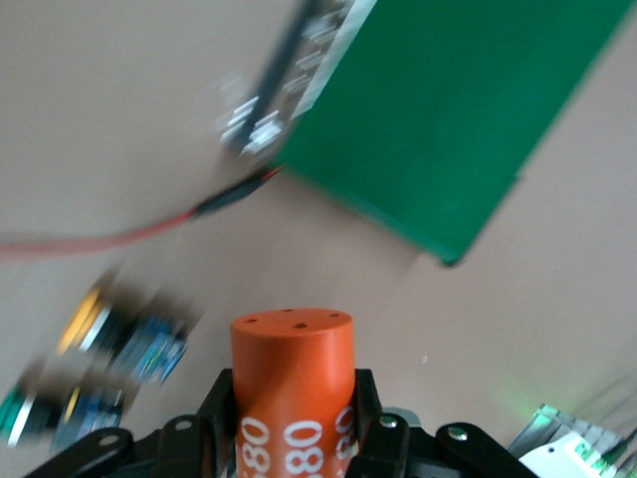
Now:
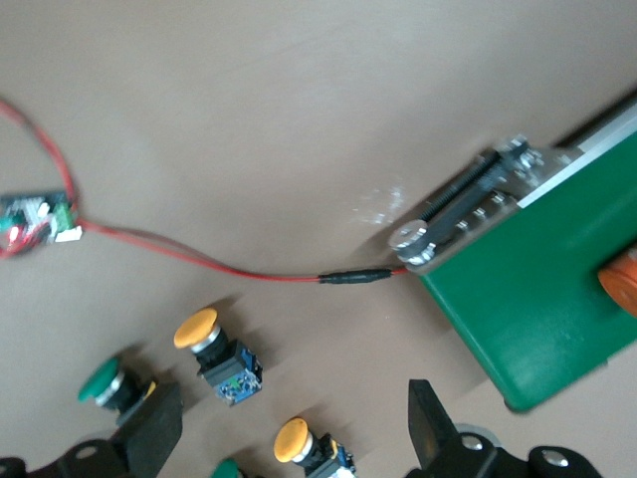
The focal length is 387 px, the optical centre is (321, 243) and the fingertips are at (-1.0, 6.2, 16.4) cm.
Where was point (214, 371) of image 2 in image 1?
[124, 356]
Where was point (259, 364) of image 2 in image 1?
[181, 324]
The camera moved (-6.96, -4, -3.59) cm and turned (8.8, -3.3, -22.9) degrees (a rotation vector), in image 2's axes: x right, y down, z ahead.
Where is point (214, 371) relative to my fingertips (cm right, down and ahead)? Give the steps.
Match in image 1: (124, 356)
Lens distortion: small
Without the rotation = (124, 356) rotated by (-8.8, 3.3, 22.9) degrees = (103, 333)
Parallax in x = 103 - 214 = -111 px
Pixels from centre = 103 - 321 = -218 px
Depth = (focal length * move right - pixels from centre * move ahead) / parallax = (387 * (-6.96) - (-218) * (-3.59)) / (-111) = (-2693.52 - 782.62) / (-111) = -3476.14 / (-111) = 31.3 cm
Right of the camera ~ -8.7 cm
Down from the camera ~ 10.5 cm
From the fingertips = (right, down, depth) - fingertips = (-8.7, 10.5, 31.3) - (-1.0, 6.2, 16.4) = (-7.7, 4.3, 14.9) cm
Between the fingers? no
